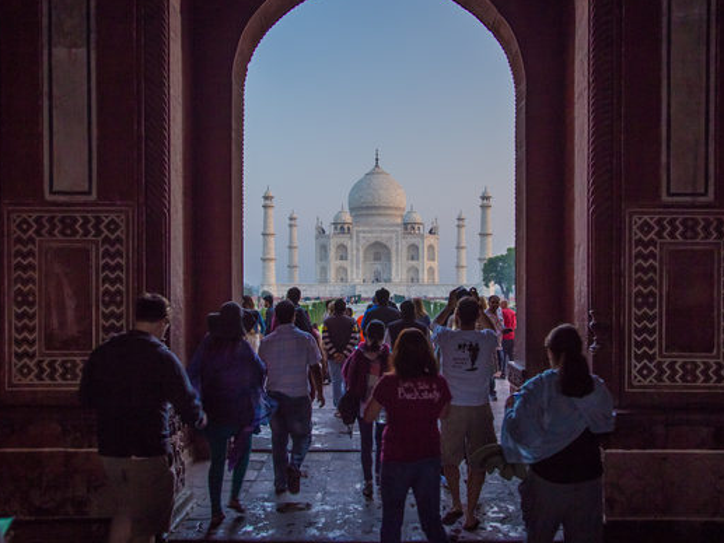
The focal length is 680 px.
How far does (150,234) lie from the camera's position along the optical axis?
4250 mm

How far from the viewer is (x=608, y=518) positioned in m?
3.85

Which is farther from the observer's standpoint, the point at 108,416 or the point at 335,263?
the point at 335,263

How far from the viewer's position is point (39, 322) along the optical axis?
417 cm

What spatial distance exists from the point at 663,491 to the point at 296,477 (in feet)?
7.39

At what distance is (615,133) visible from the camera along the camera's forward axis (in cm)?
409

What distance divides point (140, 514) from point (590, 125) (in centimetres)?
330

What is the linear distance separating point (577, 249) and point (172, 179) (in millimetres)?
2753

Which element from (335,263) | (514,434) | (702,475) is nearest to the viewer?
(514,434)

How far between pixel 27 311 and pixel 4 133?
1073 millimetres

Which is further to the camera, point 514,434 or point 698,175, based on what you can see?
point 698,175

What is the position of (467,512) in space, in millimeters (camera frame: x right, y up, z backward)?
(628, -1436, -4039)

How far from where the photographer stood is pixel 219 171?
5.69 m

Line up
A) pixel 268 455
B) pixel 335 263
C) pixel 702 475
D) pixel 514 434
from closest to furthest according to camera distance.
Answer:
pixel 514 434, pixel 702 475, pixel 268 455, pixel 335 263

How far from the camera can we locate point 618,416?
3.95 metres

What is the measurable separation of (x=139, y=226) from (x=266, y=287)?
47.0 meters

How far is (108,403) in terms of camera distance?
9.49 feet

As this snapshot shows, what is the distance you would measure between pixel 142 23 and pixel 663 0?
3.19m

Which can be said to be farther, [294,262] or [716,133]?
[294,262]

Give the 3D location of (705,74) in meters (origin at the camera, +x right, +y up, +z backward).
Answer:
(2.08, 1.19, -4.01)

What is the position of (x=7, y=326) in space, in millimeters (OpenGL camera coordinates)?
(-2104, -329, -4168)

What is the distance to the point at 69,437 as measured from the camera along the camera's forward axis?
4.08 meters

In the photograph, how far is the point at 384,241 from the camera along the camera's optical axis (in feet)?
170
